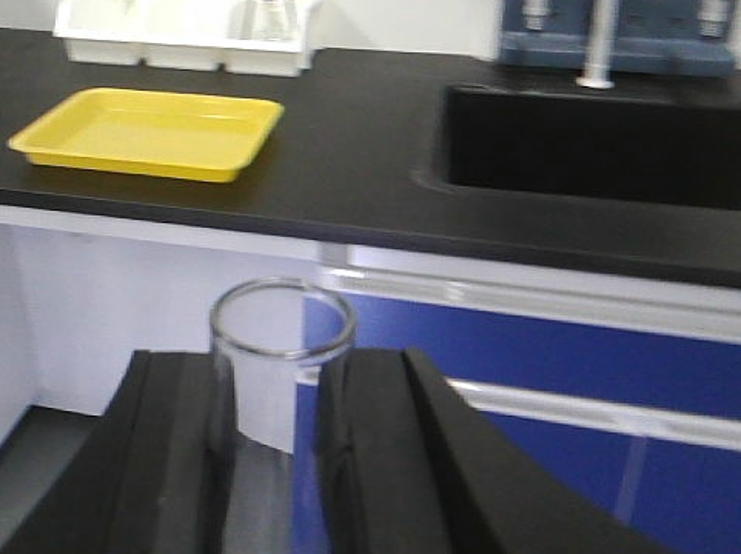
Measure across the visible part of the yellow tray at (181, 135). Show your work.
True size ≈ 33.7 cm
Opposite edges: (31, 124), (263, 142)
Size in the image = sqrt((263 - 31)^2 + (142 - 124)^2) = 233 px
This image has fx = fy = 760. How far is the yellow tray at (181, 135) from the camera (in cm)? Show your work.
Depth = focal length * true size / size in the image = 760 * 33.7 / 233 = 109.9 cm
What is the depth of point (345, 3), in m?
1.518
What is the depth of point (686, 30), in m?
1.365
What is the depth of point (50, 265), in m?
1.489
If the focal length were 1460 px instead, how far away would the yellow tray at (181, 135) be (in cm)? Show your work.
Depth = focal length * true size / size in the image = 1460 * 33.7 / 233 = 211.2 cm
